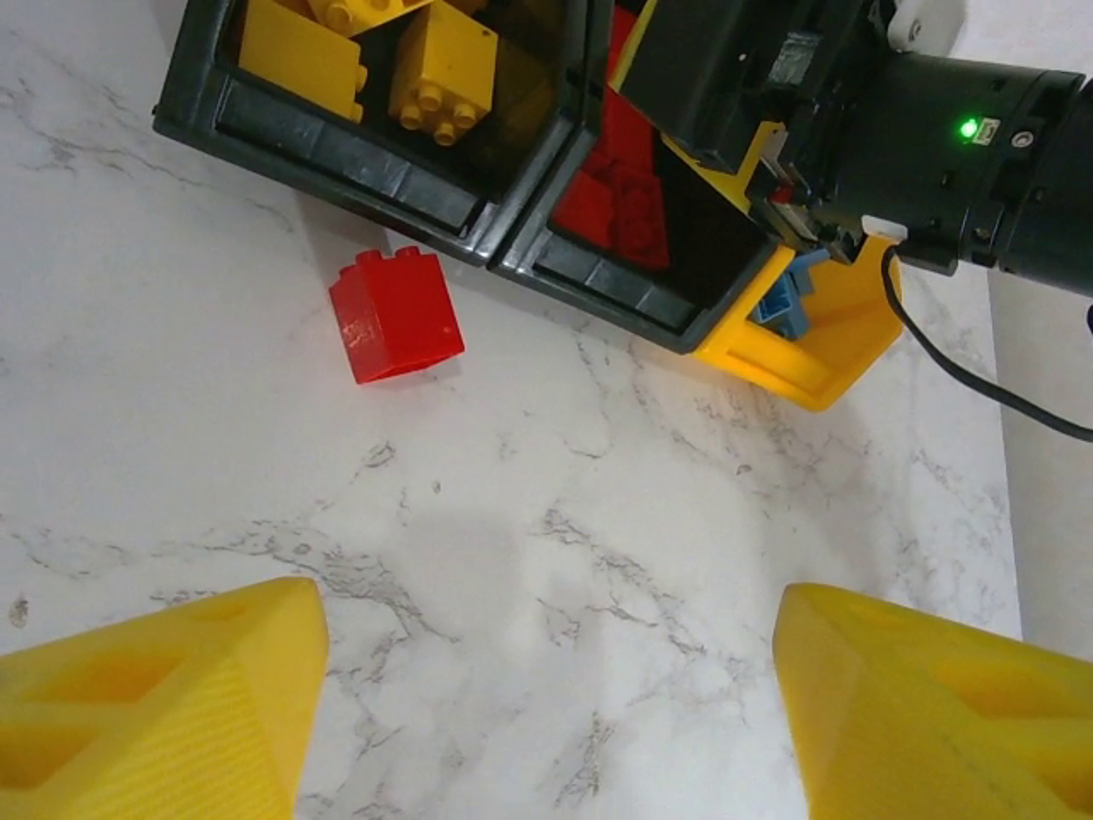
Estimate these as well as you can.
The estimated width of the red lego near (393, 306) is 4.2 cm.
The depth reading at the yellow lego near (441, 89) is 26.1 cm.
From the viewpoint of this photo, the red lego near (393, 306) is 23.4 cm away.
